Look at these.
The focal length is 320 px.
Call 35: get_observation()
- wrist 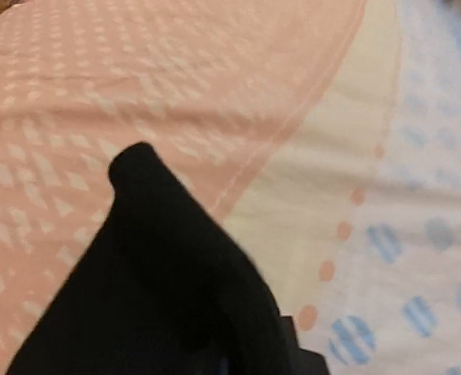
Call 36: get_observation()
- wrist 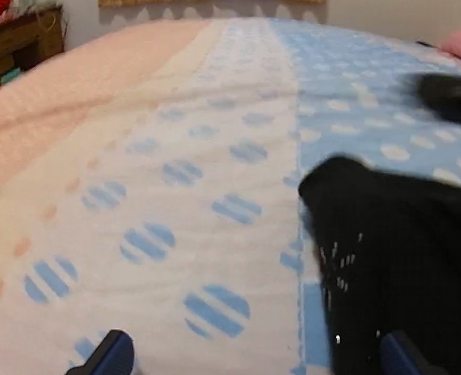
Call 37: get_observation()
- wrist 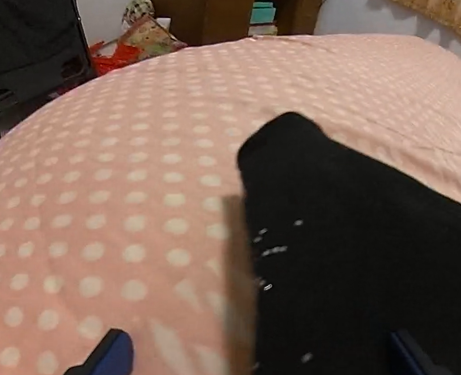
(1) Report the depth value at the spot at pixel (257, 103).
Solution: Around 21.3 cm.
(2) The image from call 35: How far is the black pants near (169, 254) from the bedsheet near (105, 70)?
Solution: Around 14.8 cm.
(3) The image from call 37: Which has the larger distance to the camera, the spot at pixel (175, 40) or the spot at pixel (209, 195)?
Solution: The spot at pixel (175, 40).
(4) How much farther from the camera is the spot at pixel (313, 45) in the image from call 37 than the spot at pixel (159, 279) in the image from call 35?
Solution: 24.5 cm.
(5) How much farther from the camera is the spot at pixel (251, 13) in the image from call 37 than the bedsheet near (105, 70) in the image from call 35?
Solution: 137.0 cm.
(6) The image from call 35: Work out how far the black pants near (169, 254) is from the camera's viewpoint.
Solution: Around 11.9 cm.
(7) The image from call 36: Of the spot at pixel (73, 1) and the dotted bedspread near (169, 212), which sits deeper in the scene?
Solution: The spot at pixel (73, 1).
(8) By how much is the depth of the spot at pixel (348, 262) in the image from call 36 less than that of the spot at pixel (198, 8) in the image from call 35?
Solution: 15.9 cm.
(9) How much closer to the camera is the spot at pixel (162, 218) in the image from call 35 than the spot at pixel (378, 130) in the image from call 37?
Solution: 9.1 cm.
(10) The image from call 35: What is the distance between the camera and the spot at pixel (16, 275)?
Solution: Around 11.4 cm.
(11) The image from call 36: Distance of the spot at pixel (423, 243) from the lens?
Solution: Around 12.6 cm.
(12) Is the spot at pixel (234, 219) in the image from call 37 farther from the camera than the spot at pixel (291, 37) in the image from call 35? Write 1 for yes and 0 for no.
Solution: 0
